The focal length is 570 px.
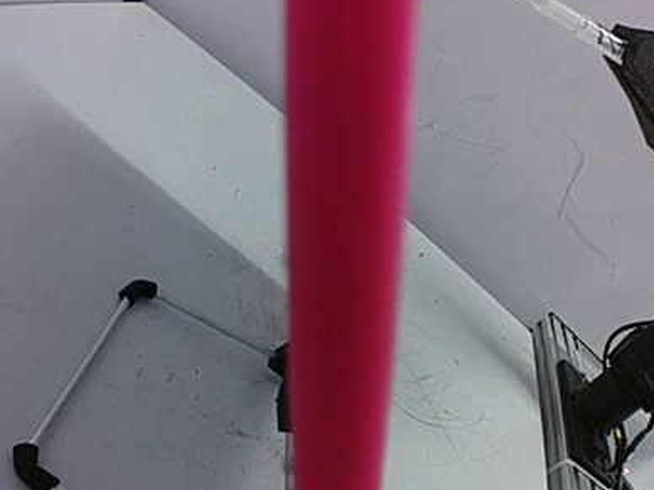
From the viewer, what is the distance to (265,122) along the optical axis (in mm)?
677

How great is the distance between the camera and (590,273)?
729 mm

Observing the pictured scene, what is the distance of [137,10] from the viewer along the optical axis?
0.69m

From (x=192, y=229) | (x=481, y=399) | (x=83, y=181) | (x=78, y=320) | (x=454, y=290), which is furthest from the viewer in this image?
(x=454, y=290)

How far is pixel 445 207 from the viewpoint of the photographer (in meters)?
0.75

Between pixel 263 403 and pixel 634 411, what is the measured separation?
46.1cm

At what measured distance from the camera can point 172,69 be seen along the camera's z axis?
61.9cm

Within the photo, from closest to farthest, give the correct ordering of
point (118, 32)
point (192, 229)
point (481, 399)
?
1. point (192, 229)
2. point (481, 399)
3. point (118, 32)

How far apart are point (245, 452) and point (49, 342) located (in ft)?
0.40

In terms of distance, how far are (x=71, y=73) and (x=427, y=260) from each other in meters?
0.45

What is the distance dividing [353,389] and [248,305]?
0.36m

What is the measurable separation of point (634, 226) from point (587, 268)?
0.09 m

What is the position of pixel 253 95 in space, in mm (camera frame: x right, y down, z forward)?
(-94, -192, 716)

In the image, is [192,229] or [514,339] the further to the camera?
[514,339]

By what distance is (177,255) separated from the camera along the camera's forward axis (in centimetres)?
38.9

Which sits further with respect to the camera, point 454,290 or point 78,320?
point 454,290

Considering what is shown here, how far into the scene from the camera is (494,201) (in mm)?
729

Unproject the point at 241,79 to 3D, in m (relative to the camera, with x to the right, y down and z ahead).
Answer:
(-0.118, -0.230, 0.771)

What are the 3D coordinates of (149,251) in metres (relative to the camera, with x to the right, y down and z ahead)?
(-0.119, 0.004, 0.372)

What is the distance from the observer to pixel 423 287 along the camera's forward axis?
62.7 cm

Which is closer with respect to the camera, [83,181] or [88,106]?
[83,181]

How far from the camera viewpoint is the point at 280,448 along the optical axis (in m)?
0.32

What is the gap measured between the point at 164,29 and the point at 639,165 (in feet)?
2.10
